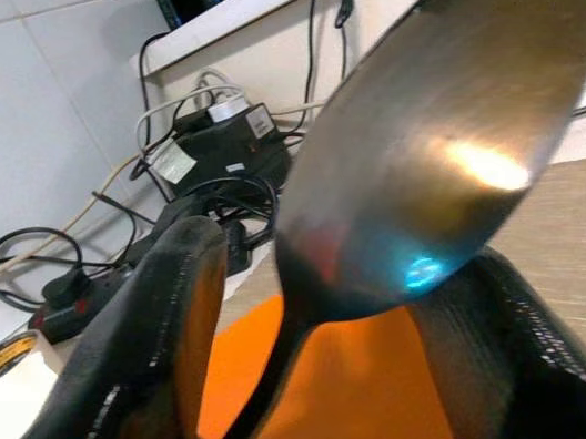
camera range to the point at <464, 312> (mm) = 74
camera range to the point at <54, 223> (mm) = 585
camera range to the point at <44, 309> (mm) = 469
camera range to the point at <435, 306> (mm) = 81
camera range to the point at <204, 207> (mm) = 455
